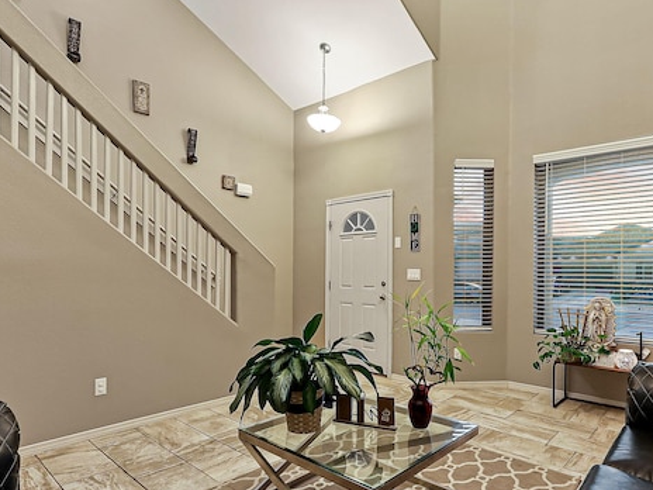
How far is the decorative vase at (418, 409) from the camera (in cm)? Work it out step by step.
Edges: (420, 383), (420, 429)
Actual size: about 22.5 cm
Apparent size = 429 - 383 = 46 px
Focal length: about 420 px
Depth = focal length * actual size / apparent size = 420 * 22.5 / 46 = 205.4 cm
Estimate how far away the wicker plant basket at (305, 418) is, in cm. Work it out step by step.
Edges: (301, 392), (301, 434)
Actual size: about 19.9 cm
Apparent size = 434 - 392 = 42 px
Depth = focal length * actual size / apparent size = 420 * 19.9 / 42 = 199.0 cm
